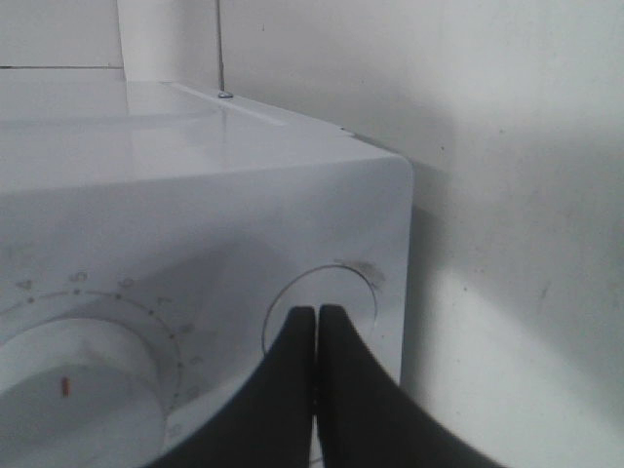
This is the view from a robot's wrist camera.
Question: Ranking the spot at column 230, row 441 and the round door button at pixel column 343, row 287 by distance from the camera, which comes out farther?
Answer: The round door button at pixel column 343, row 287.

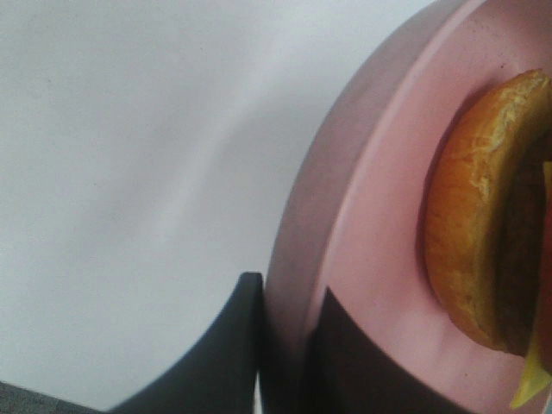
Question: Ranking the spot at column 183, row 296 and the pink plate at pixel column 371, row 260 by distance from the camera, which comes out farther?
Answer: The spot at column 183, row 296.

